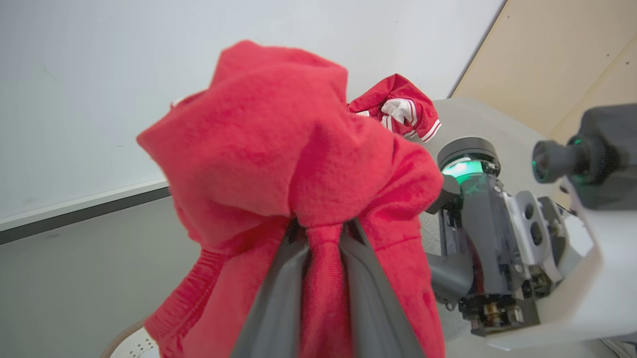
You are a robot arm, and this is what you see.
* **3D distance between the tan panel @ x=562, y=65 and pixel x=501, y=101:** 29.4 centimeters
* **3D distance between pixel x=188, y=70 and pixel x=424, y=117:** 53.9 centimeters
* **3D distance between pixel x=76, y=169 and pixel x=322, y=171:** 71.4 centimeters
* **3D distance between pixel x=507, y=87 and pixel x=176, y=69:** 156.2 centimeters
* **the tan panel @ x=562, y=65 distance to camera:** 107.4 centimeters
